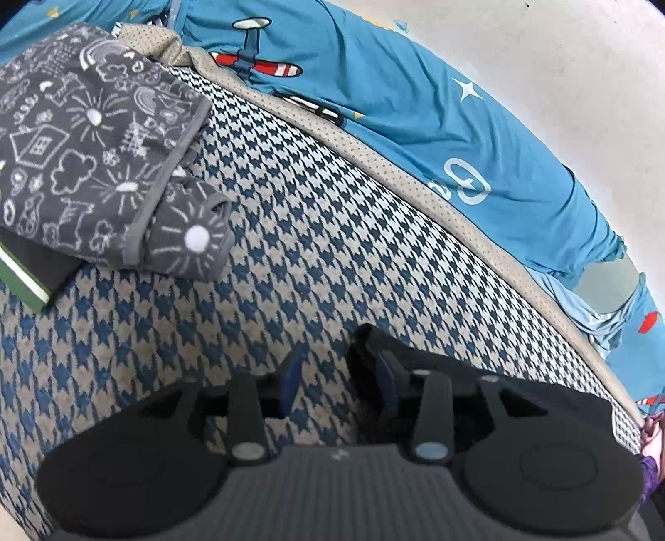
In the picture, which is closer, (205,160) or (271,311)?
(271,311)

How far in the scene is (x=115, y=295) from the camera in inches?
6.93

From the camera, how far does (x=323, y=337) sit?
0.239 meters

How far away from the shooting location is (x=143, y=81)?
0.605 feet

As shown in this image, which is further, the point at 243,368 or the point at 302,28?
the point at 302,28

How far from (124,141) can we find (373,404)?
0.275 meters

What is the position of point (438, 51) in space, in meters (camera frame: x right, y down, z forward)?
(0.151, -0.360, 0.355)

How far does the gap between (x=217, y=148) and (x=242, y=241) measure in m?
0.127

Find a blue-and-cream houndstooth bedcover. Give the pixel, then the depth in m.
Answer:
(291,233), 0.277 m

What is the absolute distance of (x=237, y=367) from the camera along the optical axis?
0.644 feet

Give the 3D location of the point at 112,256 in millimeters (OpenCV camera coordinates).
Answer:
(-128, -17, 140)

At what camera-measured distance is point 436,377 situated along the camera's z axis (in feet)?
0.301

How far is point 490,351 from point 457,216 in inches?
7.10

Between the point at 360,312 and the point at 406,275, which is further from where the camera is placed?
the point at 406,275

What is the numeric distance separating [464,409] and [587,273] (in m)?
0.467

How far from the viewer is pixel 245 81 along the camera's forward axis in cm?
37.6

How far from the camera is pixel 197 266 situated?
0.188 m

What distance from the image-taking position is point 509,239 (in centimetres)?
39.4
